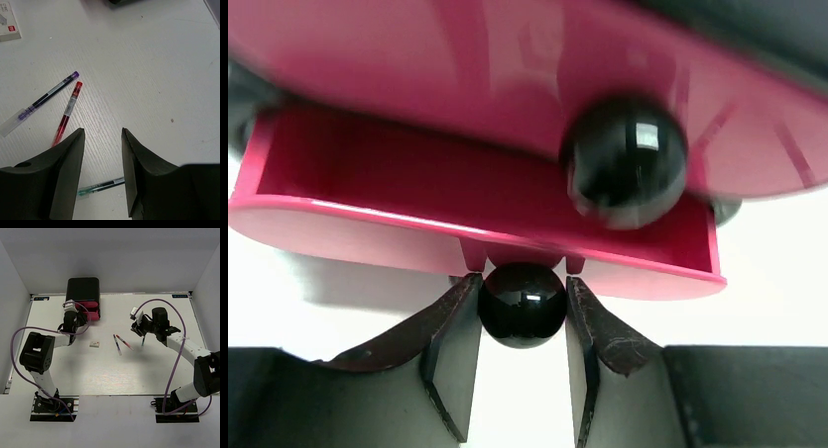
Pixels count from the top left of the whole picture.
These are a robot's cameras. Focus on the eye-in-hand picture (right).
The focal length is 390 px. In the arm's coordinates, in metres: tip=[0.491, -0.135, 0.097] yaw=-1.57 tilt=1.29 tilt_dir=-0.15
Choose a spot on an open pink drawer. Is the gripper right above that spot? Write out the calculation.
Open pink drawer: pixel (426, 188)
Spot straight below the gripper: (523, 284)
Error right in the image ≈ -0.038 m
Error up in the image ≈ 0.039 m
Image right, in the arm's axes = (cos(yaw), sin(yaw)) = (cos(-1.57), sin(-1.57)) = (0.001, -1.000)
Image up, in the arm's axes = (-sin(yaw), cos(yaw)) = (1.000, 0.001)
Move = error right · image right + error up · image up = -0.038 · (0.001, -1.000) + 0.039 · (1.000, 0.001) = (0.039, 0.038) m
Goal = tip + move = (0.491, -0.135) + (0.039, 0.038) = (0.530, -0.097) m
Length of the move = √(0.039² + 0.038²) = 0.054 m
Lined up (within 0.02 m)? 0.054 ≥ 0.02, so no
